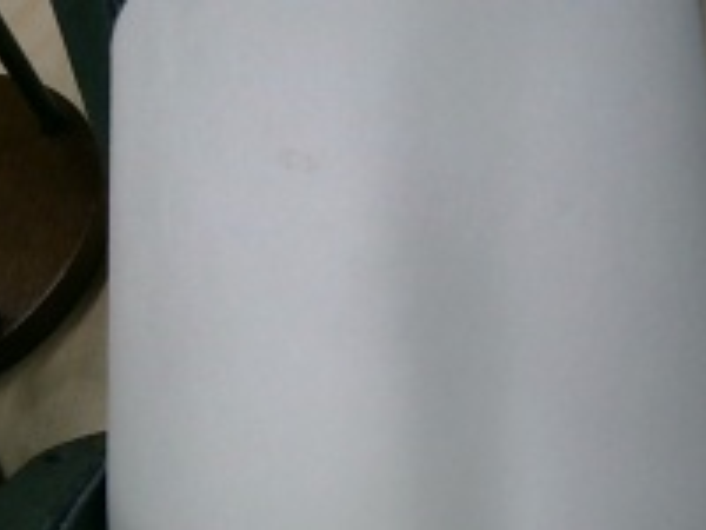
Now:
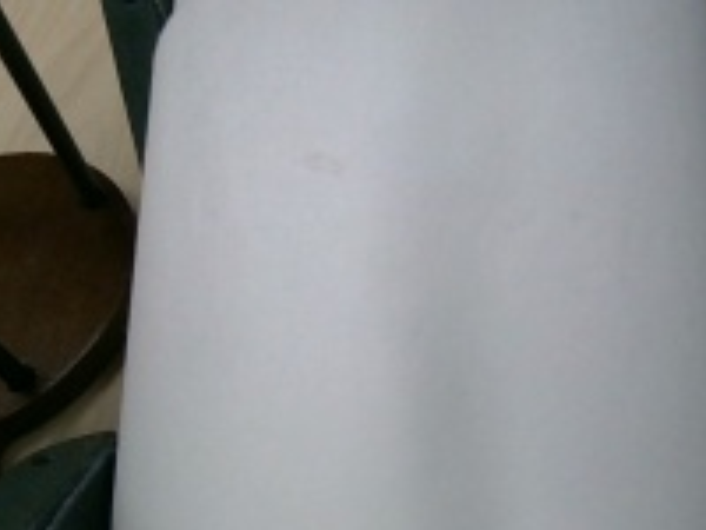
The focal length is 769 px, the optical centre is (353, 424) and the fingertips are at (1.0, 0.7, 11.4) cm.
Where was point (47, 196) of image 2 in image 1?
[5, 121]
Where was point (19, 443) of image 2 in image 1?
out of view
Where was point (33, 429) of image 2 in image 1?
[0, 372]
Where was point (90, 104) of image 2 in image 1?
[46, 20]
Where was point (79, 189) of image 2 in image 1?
[38, 114]
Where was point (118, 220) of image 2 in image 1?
[81, 148]
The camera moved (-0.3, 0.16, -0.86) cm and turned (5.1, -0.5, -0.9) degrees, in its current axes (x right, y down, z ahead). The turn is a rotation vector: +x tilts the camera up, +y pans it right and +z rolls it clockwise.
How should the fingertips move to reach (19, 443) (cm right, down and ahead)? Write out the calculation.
In image 1: out of view, so can't triangulate
Depth by eye ≈ 21.1 cm
Right of the camera = (x − centre x) × depth ÷ focal length = (19 − 353) × 21.1 ÷ 769 = -9.2 cm
Down from the camera = (y − centre y) × depth ÷ focal length = (443 − 424) × 21.1 ÷ 769 = 0.5 cm
From the fingertips = (right, down, depth) − fingertips = (-9.2, 0.5, 21.1) − (1.0, 0.7, 11.4) = (-10.2, -0.2, 9.7) cm
Would closing now pinch that exact spot? no
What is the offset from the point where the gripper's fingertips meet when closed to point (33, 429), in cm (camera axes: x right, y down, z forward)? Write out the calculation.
In image 1: (0, 372)
Lens distortion: small
Corrected for the turn = (0, 372) rotated by (-5.1, 0.5, 0.9) degrees = (9, 435)
Shift in x = 9 − 33 = -24 px
Pixels from centre = 9 − 353 = -344 px
Depth = (focal length × move right − pixels from centre × move ahead) ÷ shift = (769 × (-0.3) − (-344) × (-0.86)) ÷ (-24) = (-230.7 − 295.84) ÷ (-24) = -526.54 ÷ (-24) = 21.9 cm
Right of the camera = (x − centre x) × depth ÷ focal length = (33 − 353) × 21.9 ÷ 769 = -9.1 cm
Down from the camera = (y − centre y) × depth ÷ focal length = (429 − 424) × 21.9 ÷ 769 = 0.1 cm
From the fingertips = (right, down, depth) − fingertips = (-9.1, 0.1, 21.9) − (1.0, 0.7, 11.4) = (-10.1, -0.6, 10.5) cm
Would closing now pinch that exact spot? no
